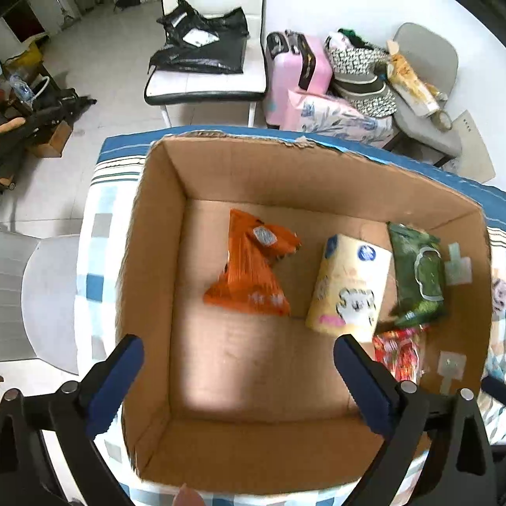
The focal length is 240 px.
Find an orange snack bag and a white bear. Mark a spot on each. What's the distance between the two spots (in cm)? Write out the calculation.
Orange snack bag: pixel (251, 270), depth ≈ 19.0 cm
White bear: pixel (347, 293), depth ≈ 20.1 cm
Gap across the image ≈ 9.1 cm
Depth gap = 20.1 − 19.0 = 1.1 cm
Total distance = √(gap across the image² + depth gap²) = √(9.1² + 1.1²) = 9.2 cm
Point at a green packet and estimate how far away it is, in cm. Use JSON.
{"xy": [417, 274], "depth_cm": 20.5}
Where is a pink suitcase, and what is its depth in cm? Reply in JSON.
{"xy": [296, 71], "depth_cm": 63.9}
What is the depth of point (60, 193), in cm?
103.4
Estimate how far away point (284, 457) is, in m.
0.158
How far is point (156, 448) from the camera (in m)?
0.156
